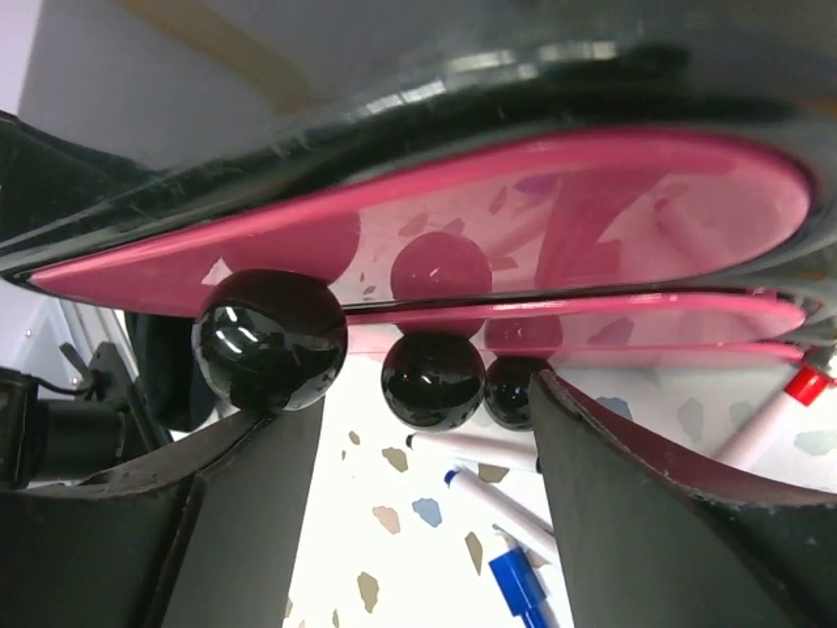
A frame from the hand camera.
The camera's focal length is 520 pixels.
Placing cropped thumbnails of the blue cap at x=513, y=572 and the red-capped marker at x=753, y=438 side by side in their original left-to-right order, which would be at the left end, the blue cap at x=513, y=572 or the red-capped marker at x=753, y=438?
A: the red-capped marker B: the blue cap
B
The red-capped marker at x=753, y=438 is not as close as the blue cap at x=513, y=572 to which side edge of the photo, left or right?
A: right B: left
B
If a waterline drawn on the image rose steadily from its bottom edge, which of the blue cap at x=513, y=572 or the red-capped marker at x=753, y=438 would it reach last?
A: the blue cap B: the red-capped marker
B
